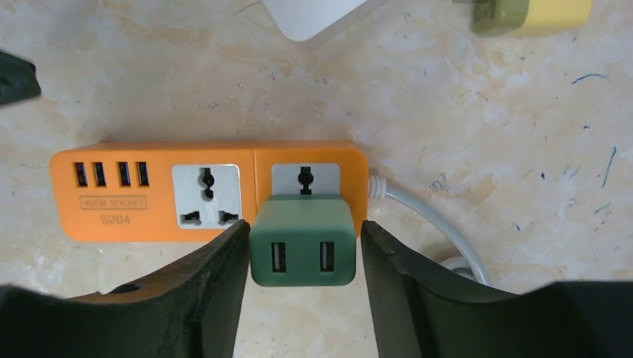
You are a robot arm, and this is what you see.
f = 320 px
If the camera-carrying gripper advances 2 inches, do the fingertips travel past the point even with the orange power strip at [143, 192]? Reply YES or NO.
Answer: YES
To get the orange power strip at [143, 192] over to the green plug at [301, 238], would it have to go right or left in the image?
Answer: right
